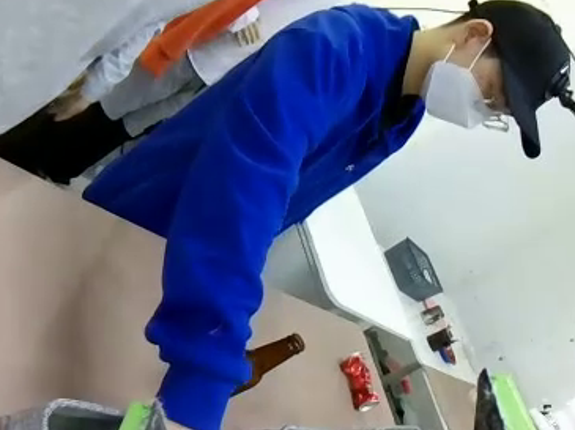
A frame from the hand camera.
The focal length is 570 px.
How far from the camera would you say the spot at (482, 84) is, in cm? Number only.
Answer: 77.2
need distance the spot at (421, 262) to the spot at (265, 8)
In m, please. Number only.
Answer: 1.387
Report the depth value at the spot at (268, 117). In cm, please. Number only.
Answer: 63.7
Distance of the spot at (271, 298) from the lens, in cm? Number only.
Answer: 113.4
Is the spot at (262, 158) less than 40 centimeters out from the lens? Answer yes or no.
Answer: No.
